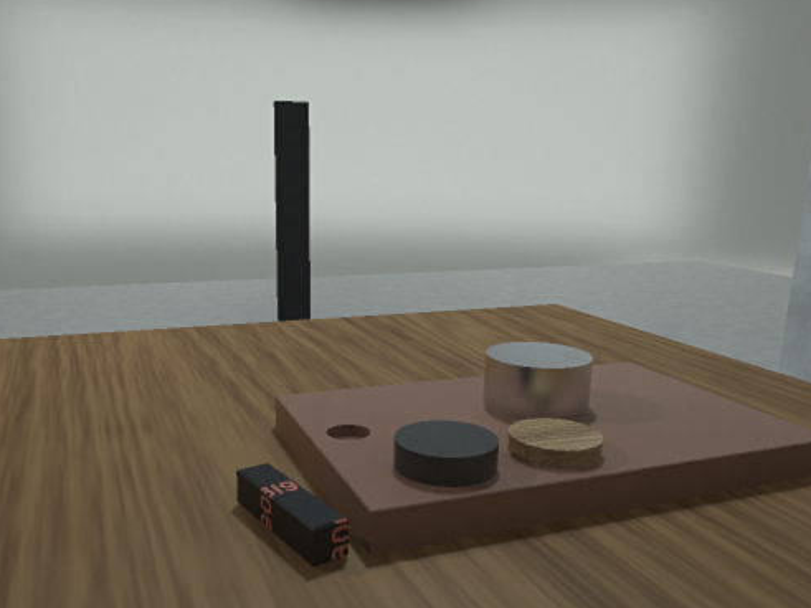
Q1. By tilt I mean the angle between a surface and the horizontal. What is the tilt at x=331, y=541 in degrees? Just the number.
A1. 90

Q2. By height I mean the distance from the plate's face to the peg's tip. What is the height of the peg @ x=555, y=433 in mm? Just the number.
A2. 7

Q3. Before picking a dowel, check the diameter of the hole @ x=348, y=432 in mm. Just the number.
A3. 18

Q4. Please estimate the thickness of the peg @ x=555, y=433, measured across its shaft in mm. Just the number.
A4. 35

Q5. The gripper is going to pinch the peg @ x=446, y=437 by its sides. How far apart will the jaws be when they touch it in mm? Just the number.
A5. 37

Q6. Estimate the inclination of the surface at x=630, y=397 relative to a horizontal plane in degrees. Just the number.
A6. 0

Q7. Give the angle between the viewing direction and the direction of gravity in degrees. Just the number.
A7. 79

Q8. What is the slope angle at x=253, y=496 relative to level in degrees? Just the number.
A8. 89

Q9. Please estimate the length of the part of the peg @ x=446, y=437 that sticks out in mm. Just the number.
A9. 11

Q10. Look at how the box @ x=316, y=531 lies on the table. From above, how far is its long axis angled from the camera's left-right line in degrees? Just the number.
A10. 53

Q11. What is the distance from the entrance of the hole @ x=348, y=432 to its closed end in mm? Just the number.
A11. 5

